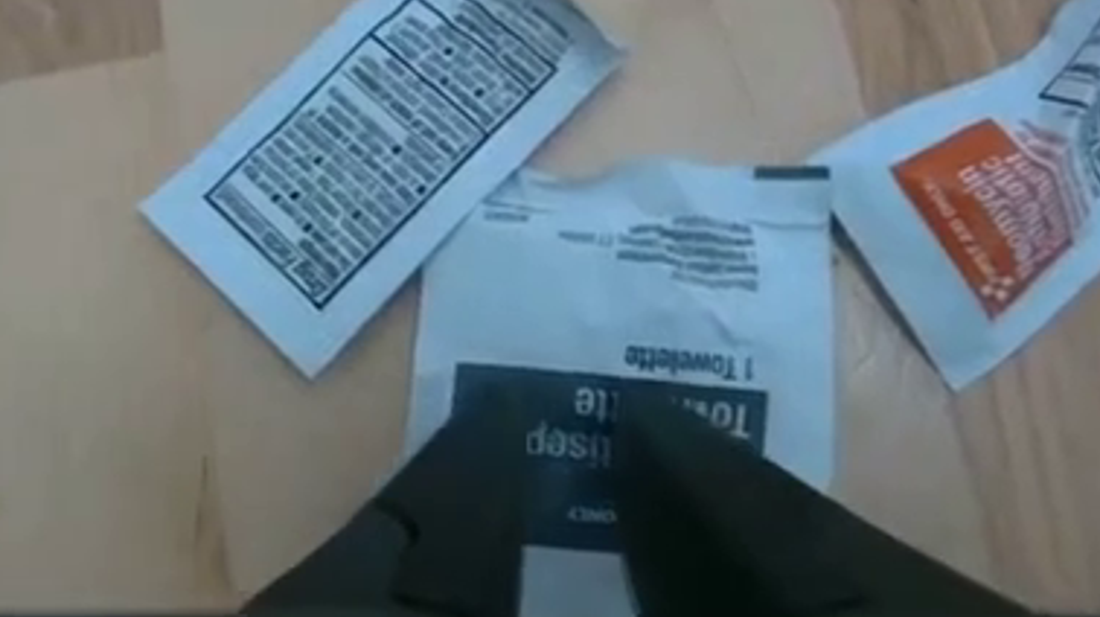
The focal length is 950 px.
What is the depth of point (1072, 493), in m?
0.09
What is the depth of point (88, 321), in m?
0.09
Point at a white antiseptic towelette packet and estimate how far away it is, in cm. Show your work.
Position in the image: (426, 94)
Edges: (303, 53), (464, 214)
Span in pixels = √((464 − 303)² + (214 − 53)²) = 228 px
Real span ≈ 2.4 cm
Distance = focal length × real span / span in pixels = 950 × 2.4 / 228 = 10.0 cm
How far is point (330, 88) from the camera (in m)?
0.10
